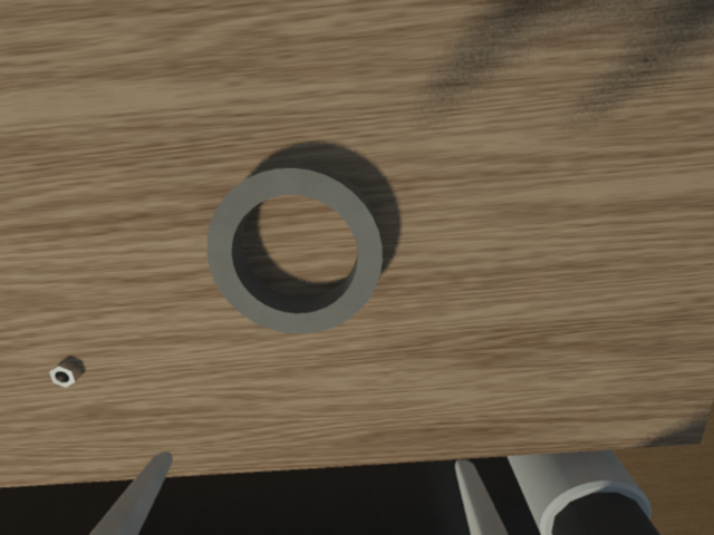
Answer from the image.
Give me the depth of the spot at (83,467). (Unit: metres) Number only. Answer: 0.334
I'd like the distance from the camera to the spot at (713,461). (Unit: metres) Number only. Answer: 1.194
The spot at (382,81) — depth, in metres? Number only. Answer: 0.227
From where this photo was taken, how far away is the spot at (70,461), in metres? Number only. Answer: 0.332
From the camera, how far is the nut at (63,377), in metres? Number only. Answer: 0.297
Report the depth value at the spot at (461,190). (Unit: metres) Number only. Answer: 0.249
